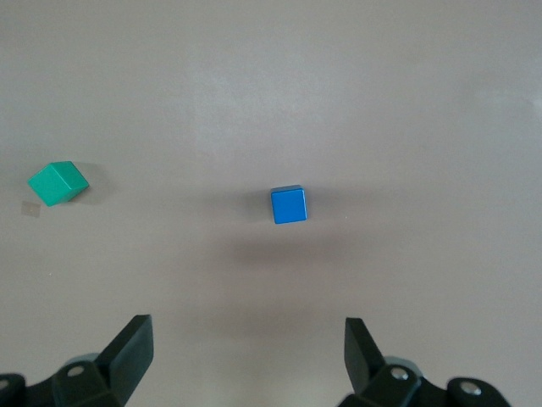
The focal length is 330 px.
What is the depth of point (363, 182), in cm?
53.9
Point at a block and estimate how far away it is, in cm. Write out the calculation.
Location: (59, 182)
Opposite edges: (39, 197), (76, 169)
Size in pixels = sqrt((76 - 39)^2 + (197 - 169)^2) = 46 px
Actual size ≈ 6.7 cm
Distance from the camera = focal length * actual size / size in pixels = 330 * 6.7 / 46 = 48.1 cm
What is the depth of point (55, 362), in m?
0.598
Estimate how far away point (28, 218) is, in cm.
54.5
